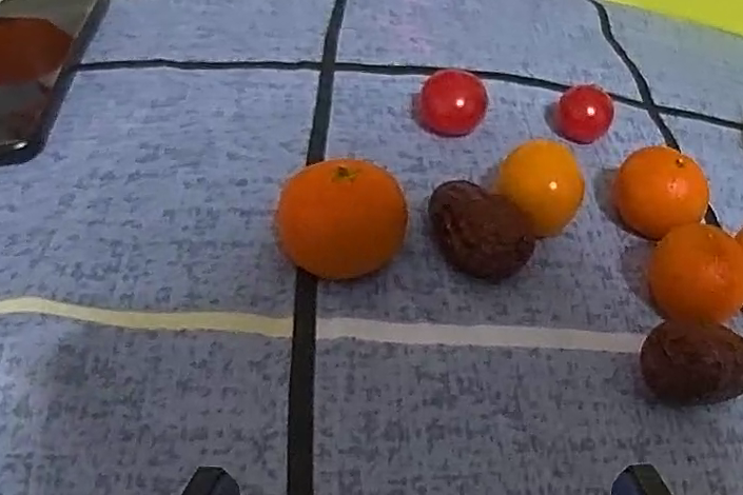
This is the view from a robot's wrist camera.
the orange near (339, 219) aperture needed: 40 mm.
